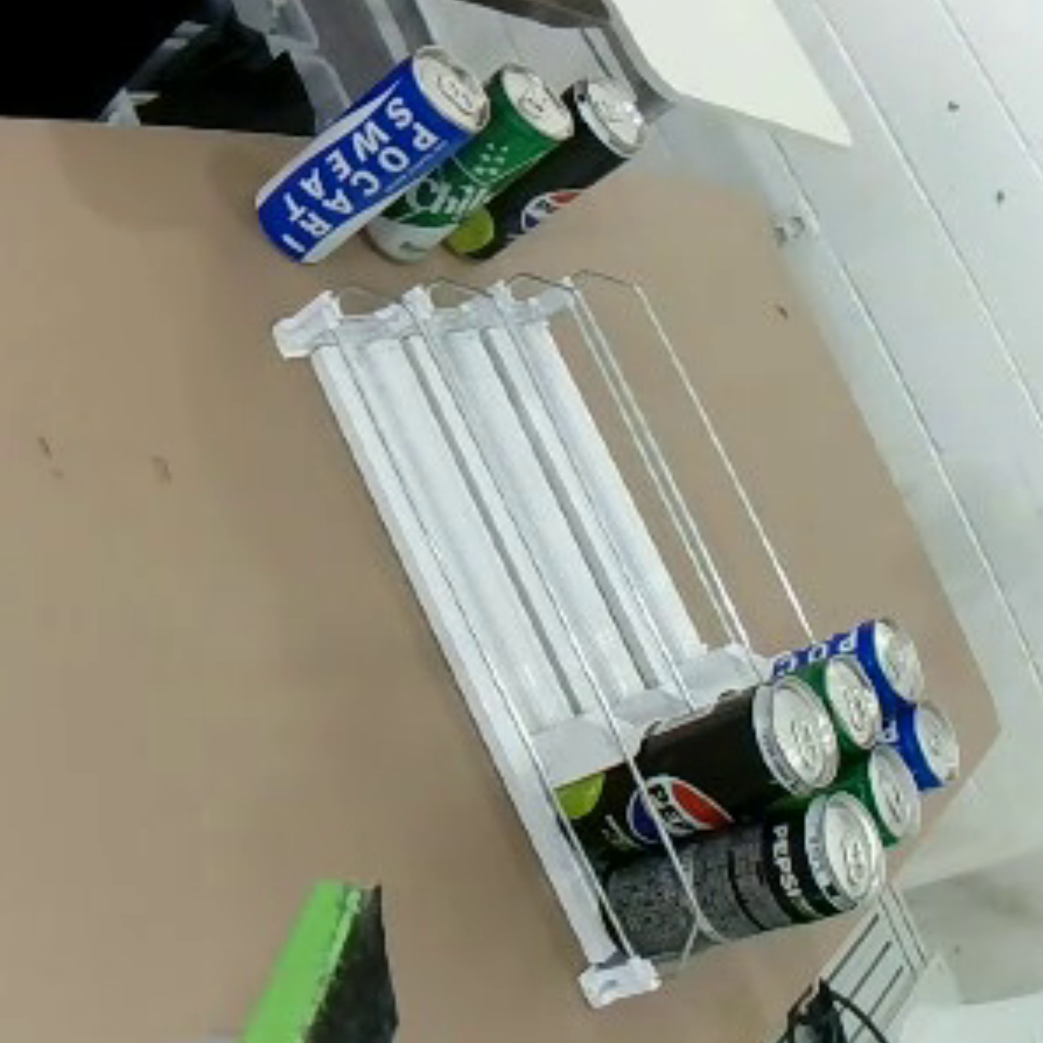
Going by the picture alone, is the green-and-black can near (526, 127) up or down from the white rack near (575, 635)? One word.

Up.

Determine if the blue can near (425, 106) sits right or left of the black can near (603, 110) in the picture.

Left.

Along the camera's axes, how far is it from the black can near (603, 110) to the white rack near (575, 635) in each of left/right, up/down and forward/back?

0.017m to the left / 0.301m down / 0.010m back.

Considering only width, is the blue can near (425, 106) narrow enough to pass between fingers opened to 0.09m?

Yep.

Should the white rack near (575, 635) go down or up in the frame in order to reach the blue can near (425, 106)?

Up.

